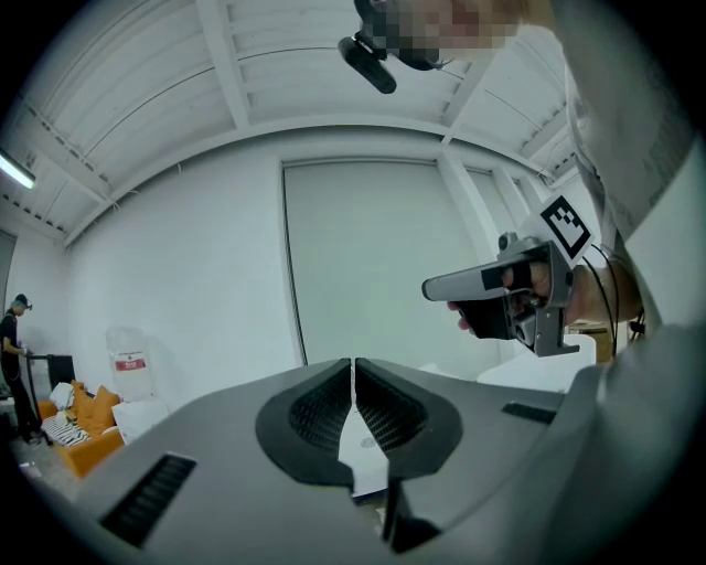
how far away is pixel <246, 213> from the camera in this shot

approximately 94.3 centimetres

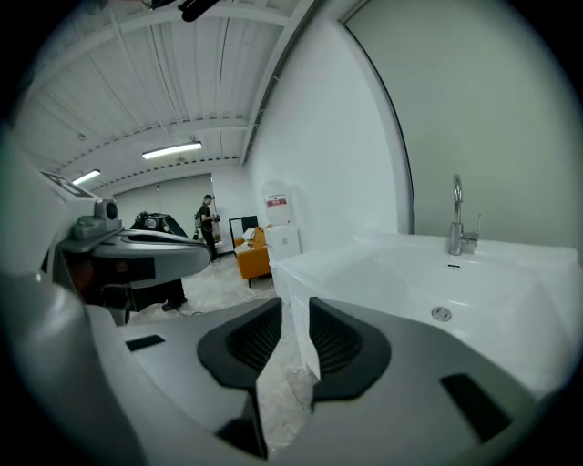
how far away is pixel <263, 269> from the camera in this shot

approximately 201.2 centimetres

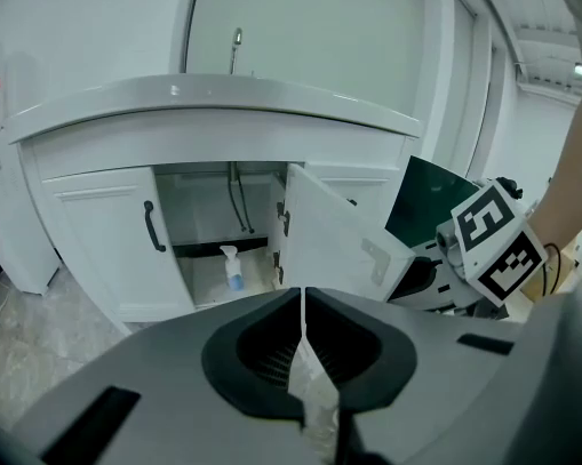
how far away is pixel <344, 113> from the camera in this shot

approximately 28.1 centimetres

